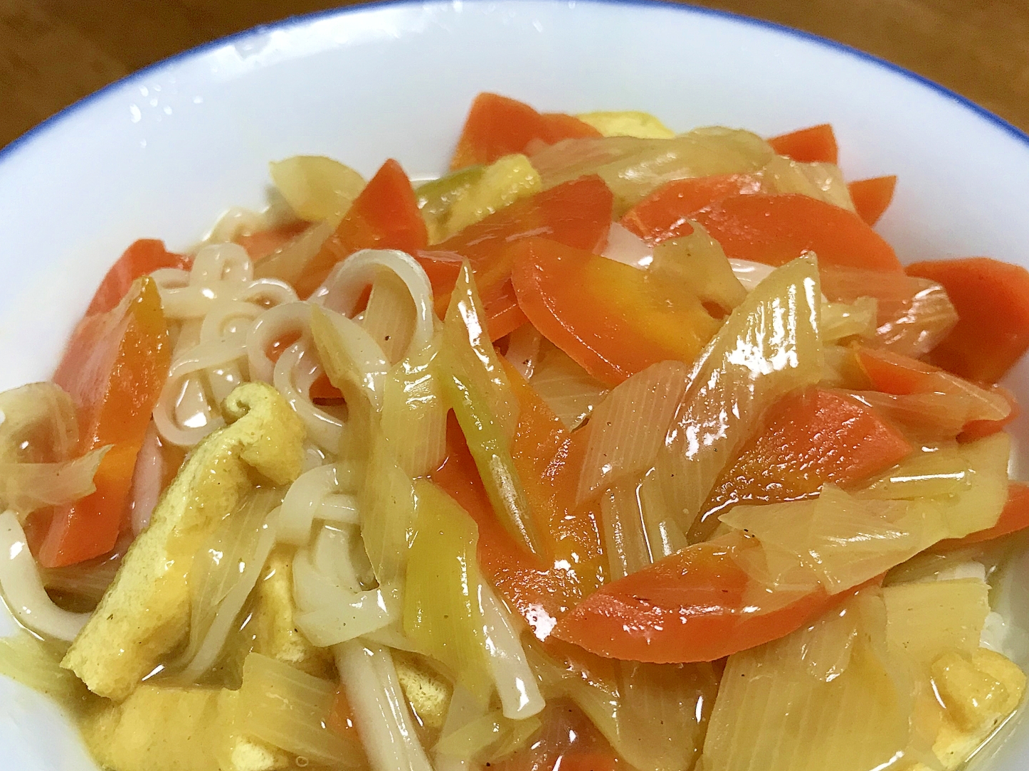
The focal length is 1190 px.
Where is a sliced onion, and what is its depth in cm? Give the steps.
Pixel: (739, 382)
Edges: (668, 513), (813, 262)
Size in the image = √((813 - 668)² + (513 - 262)²) = 290 px
Actual size ≈ 4.2 cm
Distance = focal length × actual size / size in the image = 1190 × 4.2 / 290 = 17.2 cm
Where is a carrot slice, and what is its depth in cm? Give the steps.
Pixel: (687, 608)
Edges: (558, 625), (855, 588)
Size in the image = √((855 - 558)² + (625 - 588)²) = 299 px
Actual size ≈ 3.9 cm
Distance = focal length × actual size / size in the image = 1190 × 3.9 / 299 = 15.5 cm
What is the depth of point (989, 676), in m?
0.166
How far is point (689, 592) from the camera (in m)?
0.157
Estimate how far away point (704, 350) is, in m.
0.172
